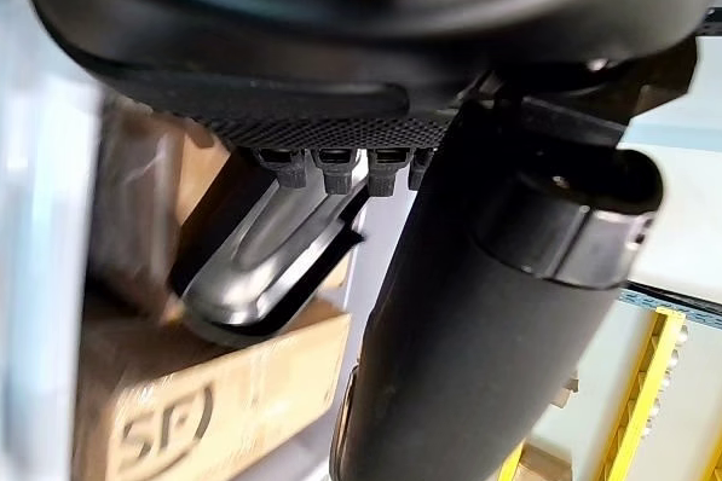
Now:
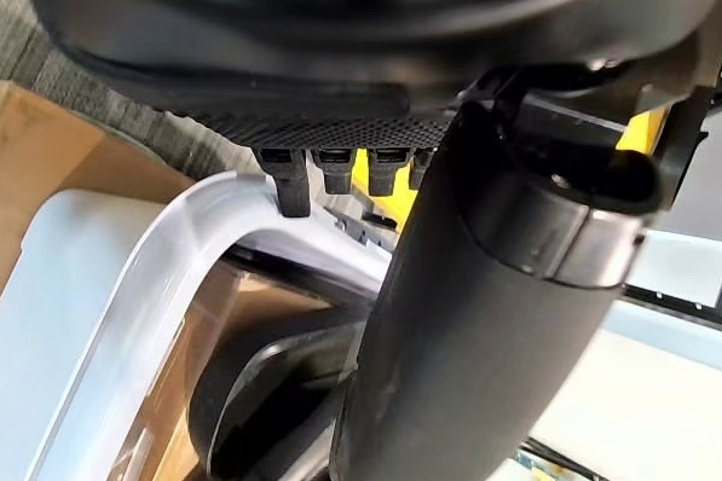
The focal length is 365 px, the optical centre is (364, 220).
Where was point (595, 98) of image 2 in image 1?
on the gripper
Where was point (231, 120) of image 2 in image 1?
on the gripper
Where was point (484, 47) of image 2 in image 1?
on the gripper
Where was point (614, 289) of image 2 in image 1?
on the gripper
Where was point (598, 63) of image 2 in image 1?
on the gripper
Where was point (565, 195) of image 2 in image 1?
on the gripper
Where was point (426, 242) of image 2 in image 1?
on the gripper
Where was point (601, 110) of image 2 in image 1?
on the gripper
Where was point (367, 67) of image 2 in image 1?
on the gripper
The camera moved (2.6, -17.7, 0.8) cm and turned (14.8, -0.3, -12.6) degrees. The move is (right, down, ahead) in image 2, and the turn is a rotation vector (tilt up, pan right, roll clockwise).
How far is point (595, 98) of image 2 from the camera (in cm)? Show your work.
Match in image 1: it moves with the camera, so can't triangulate
Depth by eye ≈ 5.4 cm
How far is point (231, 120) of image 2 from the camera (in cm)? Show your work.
Match in image 1: it moves with the camera, so can't triangulate
Depth by eye ≈ 8.2 cm
